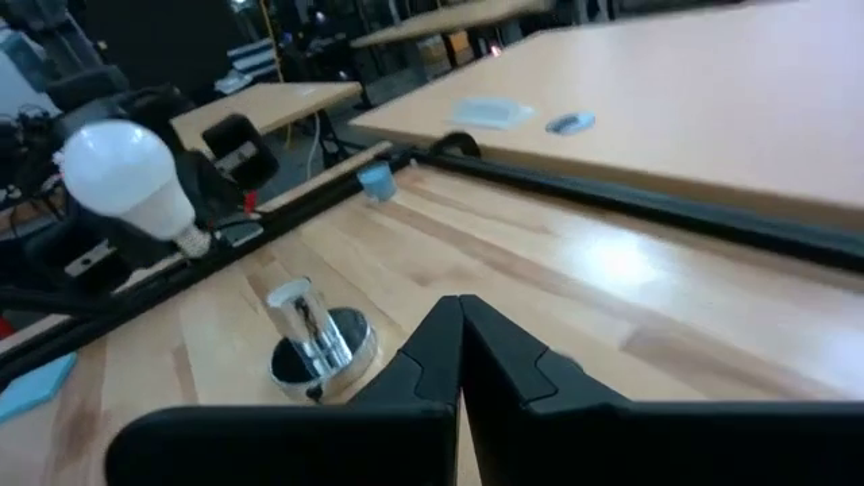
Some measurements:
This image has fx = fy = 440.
Input: how far away is the lightbulb near (122, 181) from the camera in this shot
Roughly is fine. Reply in plain English.
Output: In camera coordinates, the lightbulb near (122, 181) has a depth of 0.26 meters.
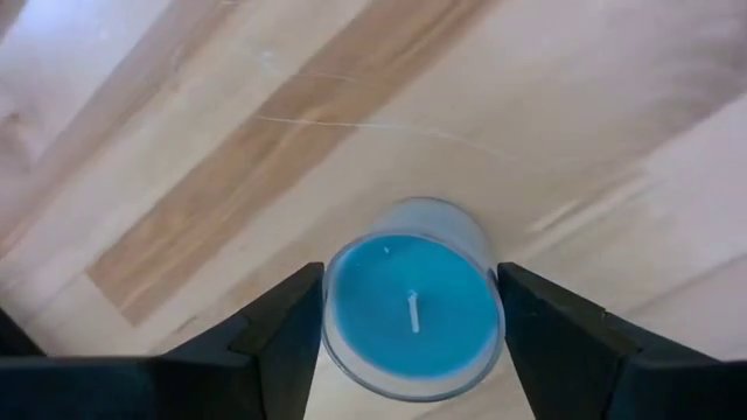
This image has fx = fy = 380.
Input: how far away is the blue candle near (416, 307) from the camera in this shot
Roughly is fine. Reply in plain English.
Output: In camera coordinates, the blue candle near (416, 307) has a depth of 0.10 meters.
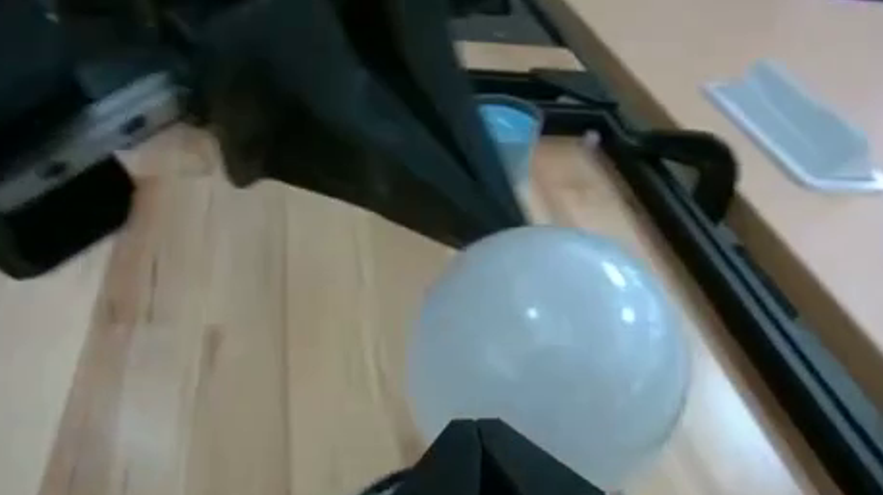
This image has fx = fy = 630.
Input: how far away is the white globe near (548, 351) from the camera in this shot
Roughly is fine. Reply in plain English.
Output: In camera coordinates, the white globe near (548, 351) has a depth of 0.12 meters.
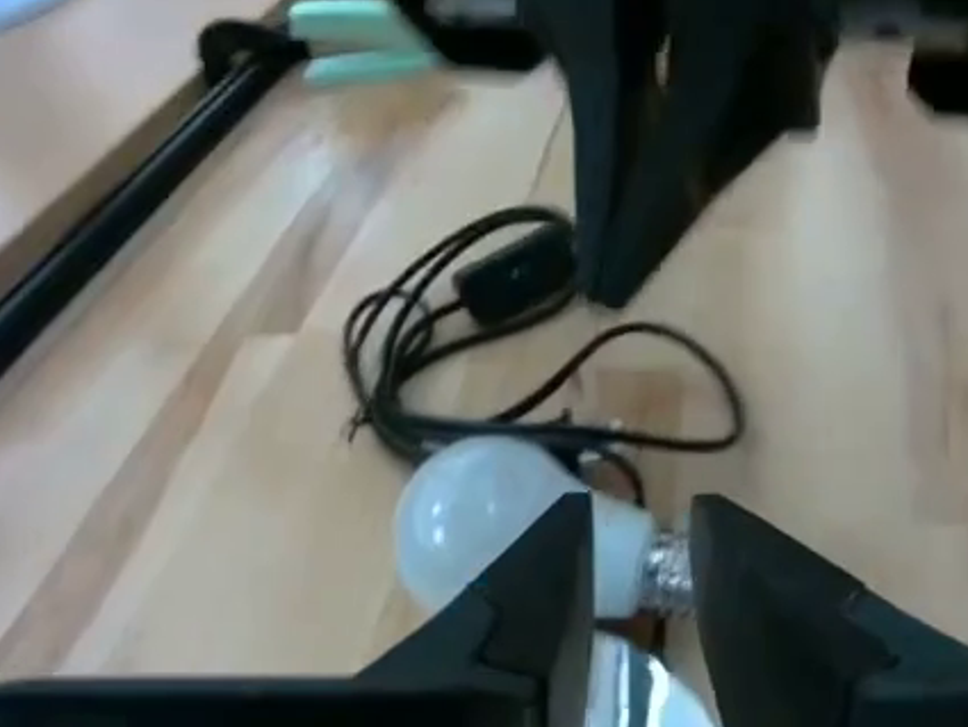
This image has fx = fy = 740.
Input: how far away is the white lightbulb near (490, 479) from the camera in this shot
Roughly is fine. Reply in plain English.
Output: In camera coordinates, the white lightbulb near (490, 479) has a depth of 0.21 meters.
